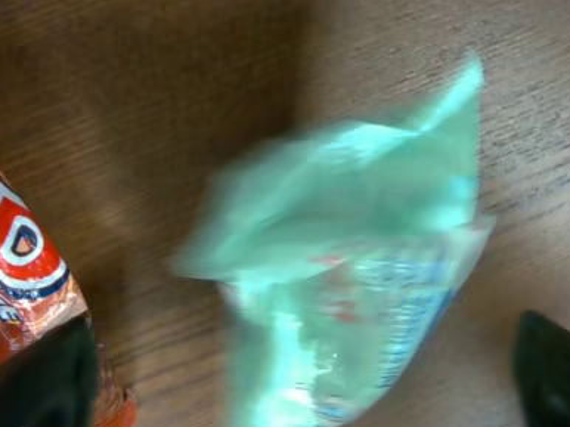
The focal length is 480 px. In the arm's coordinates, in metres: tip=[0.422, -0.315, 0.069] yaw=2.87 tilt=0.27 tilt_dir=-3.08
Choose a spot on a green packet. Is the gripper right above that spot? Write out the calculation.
Green packet: at (338, 241)
Spot straight below the gripper: (251, 194)
Offset right in the picture ≈ 0.029 m
Offset up in the picture ≈ -0.020 m
Picture right, in the arm's axes = (cos(yaw), sin(yaw)) = (cos(2.87), sin(2.87)) = (-0.963, 0.268)
Picture up, in the arm's axes = (-sin(yaw), cos(yaw)) = (-0.268, -0.963)
Move = offset right × picture right + offset up × picture up = 0.029 × (-0.963, 0.268) + (-0.020) × (-0.268, -0.963) = (-0.023, 0.027) m
New position = tip + move = (0.422, -0.315) + (-0.023, 0.027) = (0.399, -0.288) m
Length of the move = √((-0.023)² + 0.027²) = 0.035 m
Lined up (within 0.02 m)? 0.035 ≥ 0.02, so no
